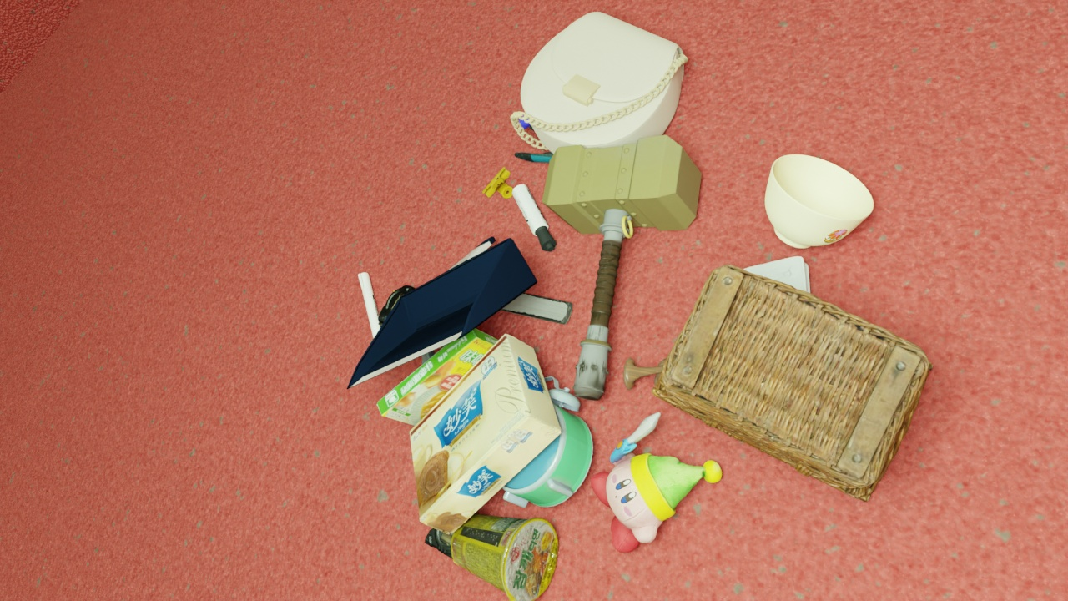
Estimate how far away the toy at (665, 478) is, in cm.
87.7
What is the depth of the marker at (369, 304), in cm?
123.6
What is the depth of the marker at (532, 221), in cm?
112.0
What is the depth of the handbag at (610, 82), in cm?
108.3
